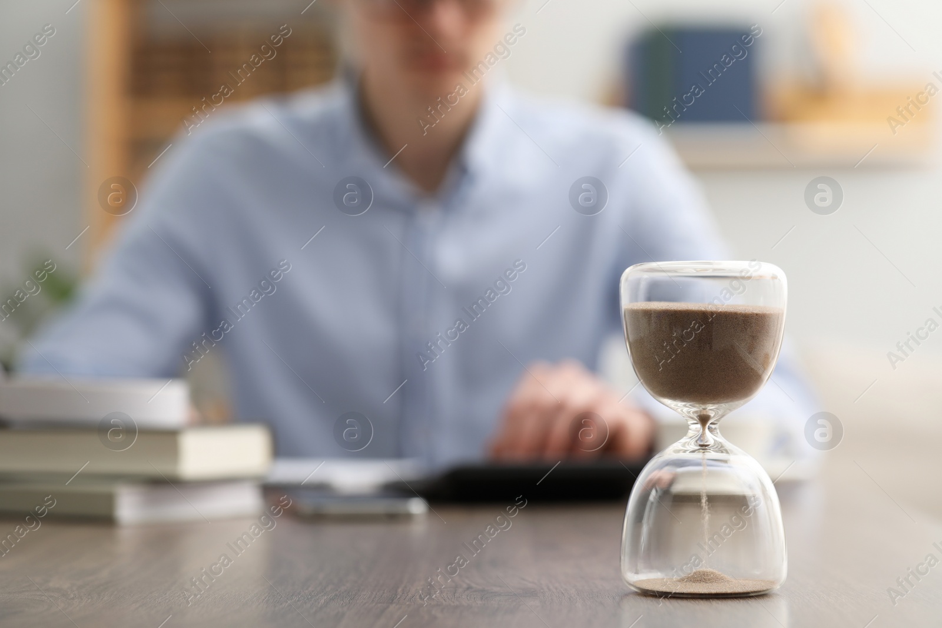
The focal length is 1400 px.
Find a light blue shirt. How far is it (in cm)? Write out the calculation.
Location: (388, 268)
Opposite edges: (26, 352), (716, 233)
Size in pixels = sqrt((716 - 26)^2 + (352 - 233)^2) = 700 px
Real size: about 65.4 cm
Depth = focal length * real size / size in pixels = 1400 * 65.4 / 700 = 130.8 cm
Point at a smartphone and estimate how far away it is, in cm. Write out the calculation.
Location: (357, 505)
Opposite edges: (295, 503), (428, 507)
Size in pixels = sqrt((428 - 295)^2 + (507 - 503)^2) = 133 px
Real size: about 8.0 cm
Depth = focal length * real size / size in pixels = 1400 * 8.0 / 133 = 84.2 cm
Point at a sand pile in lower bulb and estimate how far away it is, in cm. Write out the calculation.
Location: (704, 584)
Opposite edges: (634, 584), (773, 584)
Size in pixels = 773 - 634 = 139 px
Real size: about 6.6 cm
Depth = focal length * real size / size in pixels = 1400 * 6.6 / 139 = 66.5 cm
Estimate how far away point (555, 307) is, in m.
1.32
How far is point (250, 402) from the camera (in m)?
1.33
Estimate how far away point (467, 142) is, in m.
1.32
